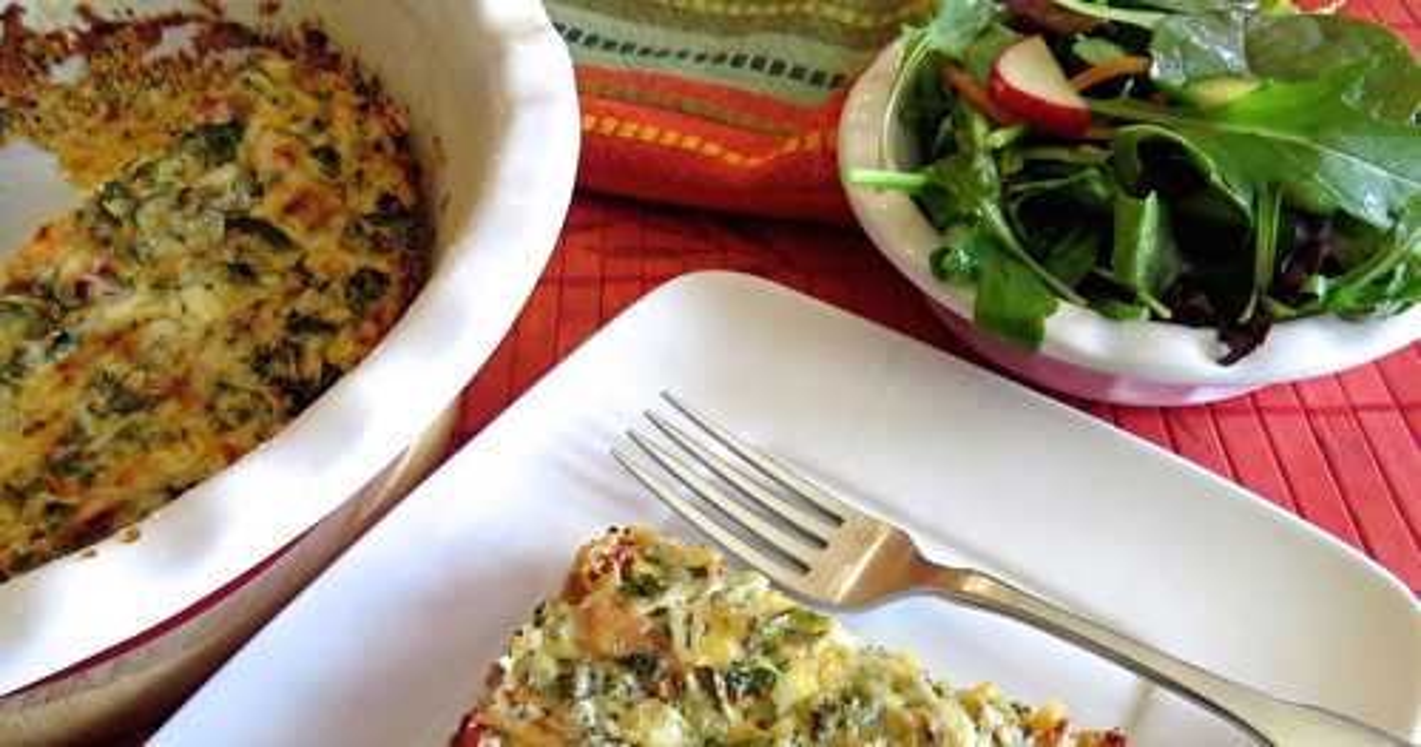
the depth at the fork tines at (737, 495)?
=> The distance between the lens and the fork tines at (737, 495) is 451 mm.
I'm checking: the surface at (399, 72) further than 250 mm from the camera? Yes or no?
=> Yes
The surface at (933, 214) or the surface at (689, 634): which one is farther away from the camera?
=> Ranking the surface at (933, 214) and the surface at (689, 634) by depth, the farther comes out as the surface at (933, 214).
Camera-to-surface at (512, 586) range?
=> The depth of the surface at (512, 586) is 439 mm.
